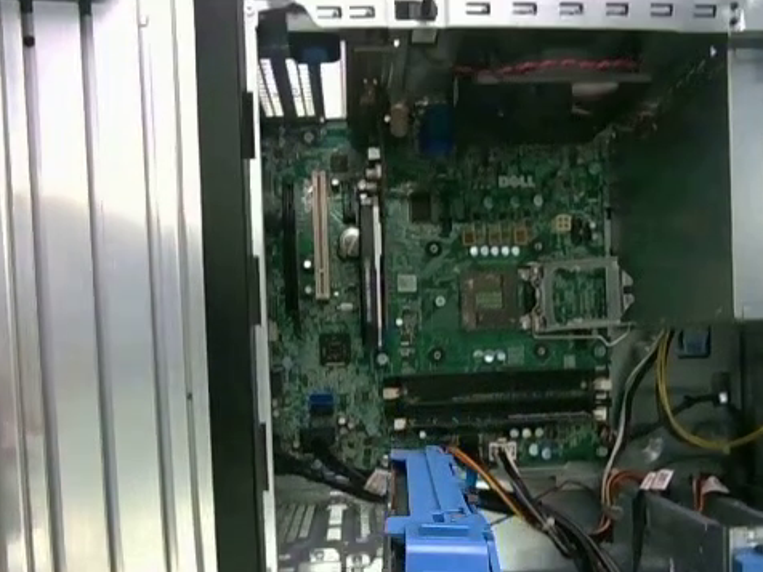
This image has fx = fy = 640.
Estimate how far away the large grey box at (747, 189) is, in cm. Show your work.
Actual size: about 14.0 cm
Edge pixels: (741, 41), (753, 320)
Apparent size = sqrt((753 - 741)^2 + (320 - 41)^2) = 279 px
Depth = focal length * actual size / apparent size = 640 * 14.0 / 279 = 32.1 cm
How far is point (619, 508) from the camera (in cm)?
43.0
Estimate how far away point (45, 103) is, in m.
0.45
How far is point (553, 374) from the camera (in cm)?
45.3
